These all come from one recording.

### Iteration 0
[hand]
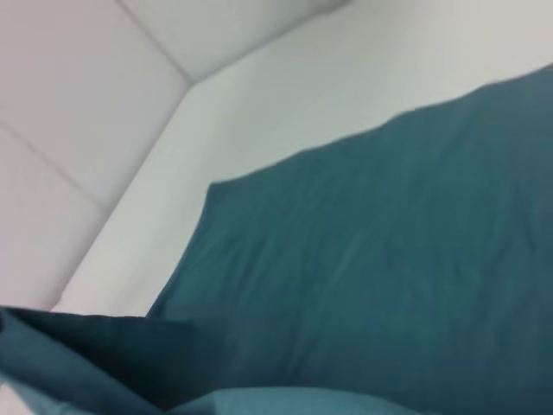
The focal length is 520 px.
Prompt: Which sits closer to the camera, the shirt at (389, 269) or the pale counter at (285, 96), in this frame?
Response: the shirt

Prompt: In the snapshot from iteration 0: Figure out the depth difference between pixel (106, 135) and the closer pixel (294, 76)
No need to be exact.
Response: roughly 16 cm


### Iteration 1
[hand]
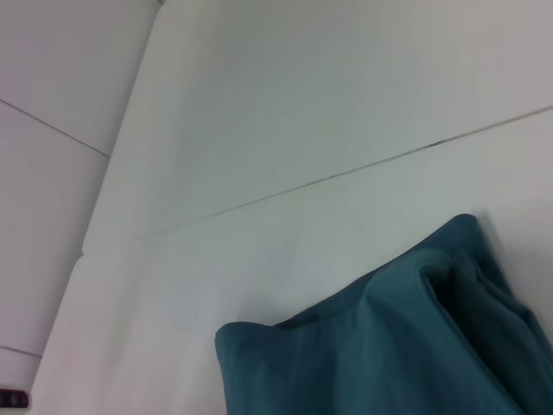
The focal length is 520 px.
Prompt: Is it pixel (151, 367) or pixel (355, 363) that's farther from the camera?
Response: pixel (151, 367)

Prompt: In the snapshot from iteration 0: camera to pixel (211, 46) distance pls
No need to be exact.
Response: roughly 112 cm

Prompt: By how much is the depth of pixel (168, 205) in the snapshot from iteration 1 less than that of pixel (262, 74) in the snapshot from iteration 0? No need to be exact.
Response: 24 cm

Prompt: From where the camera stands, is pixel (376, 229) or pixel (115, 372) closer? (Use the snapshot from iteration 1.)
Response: pixel (376, 229)

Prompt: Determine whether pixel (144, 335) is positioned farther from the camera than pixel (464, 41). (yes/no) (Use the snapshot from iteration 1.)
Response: yes

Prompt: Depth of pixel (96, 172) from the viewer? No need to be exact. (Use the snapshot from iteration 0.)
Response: roughly 102 cm

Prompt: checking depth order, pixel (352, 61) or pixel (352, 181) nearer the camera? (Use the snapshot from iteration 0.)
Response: pixel (352, 181)

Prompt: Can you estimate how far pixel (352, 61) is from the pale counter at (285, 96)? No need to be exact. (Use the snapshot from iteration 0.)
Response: roughly 13 cm

